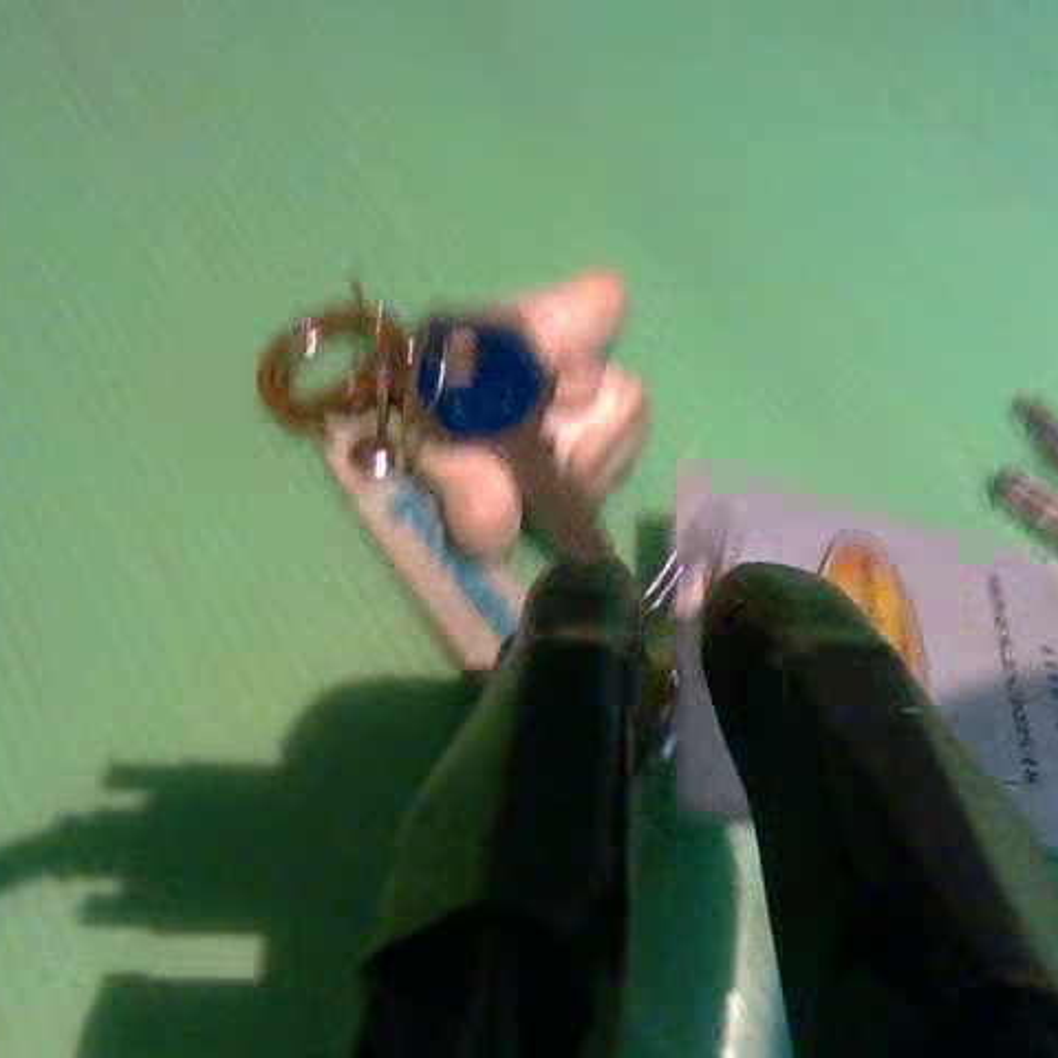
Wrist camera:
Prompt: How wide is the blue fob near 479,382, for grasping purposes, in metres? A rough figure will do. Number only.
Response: 0.02

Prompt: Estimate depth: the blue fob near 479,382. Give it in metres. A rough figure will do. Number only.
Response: 0.13

